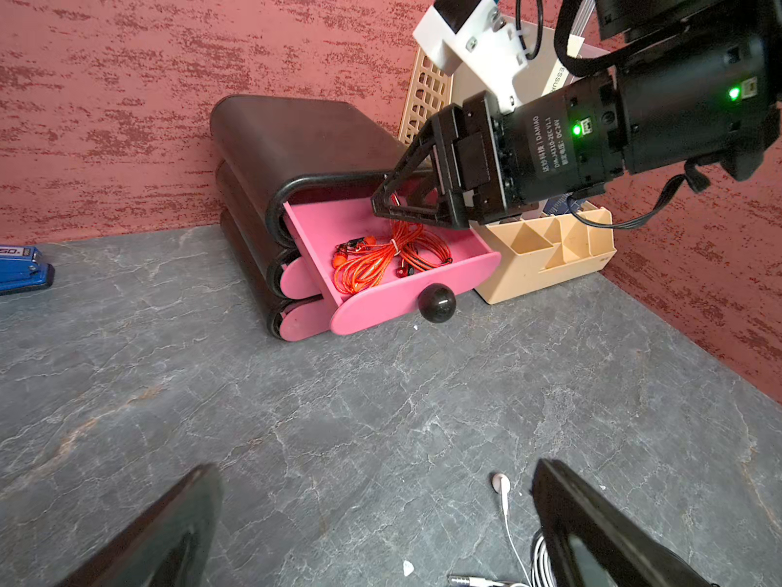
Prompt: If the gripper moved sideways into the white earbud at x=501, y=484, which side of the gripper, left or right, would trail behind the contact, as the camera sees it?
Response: left

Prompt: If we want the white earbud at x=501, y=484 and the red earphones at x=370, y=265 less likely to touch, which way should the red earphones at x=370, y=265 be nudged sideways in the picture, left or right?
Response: left

